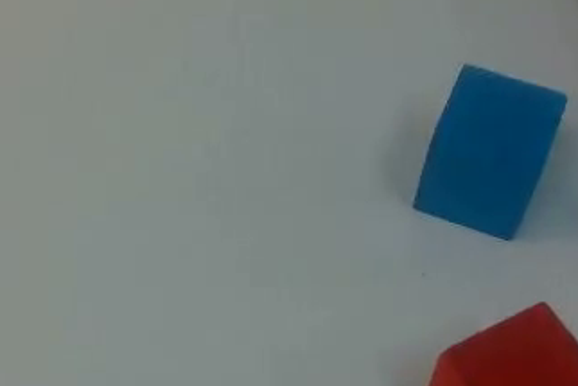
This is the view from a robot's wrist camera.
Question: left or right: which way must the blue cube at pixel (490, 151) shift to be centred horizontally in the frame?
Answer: left

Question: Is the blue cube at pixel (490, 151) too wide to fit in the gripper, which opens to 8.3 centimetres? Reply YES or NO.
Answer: NO

